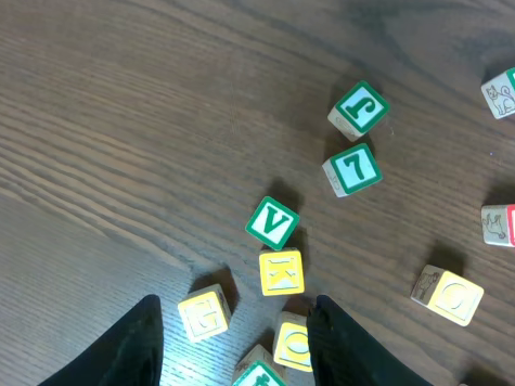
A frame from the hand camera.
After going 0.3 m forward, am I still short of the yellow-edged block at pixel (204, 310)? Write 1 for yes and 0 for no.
0

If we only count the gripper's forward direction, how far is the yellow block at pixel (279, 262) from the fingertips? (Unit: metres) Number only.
0.135

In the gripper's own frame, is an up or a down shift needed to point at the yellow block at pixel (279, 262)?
down

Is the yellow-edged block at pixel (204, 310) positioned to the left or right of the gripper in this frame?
left

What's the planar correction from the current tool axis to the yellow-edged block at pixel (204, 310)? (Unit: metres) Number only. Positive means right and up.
(-0.020, -0.119)

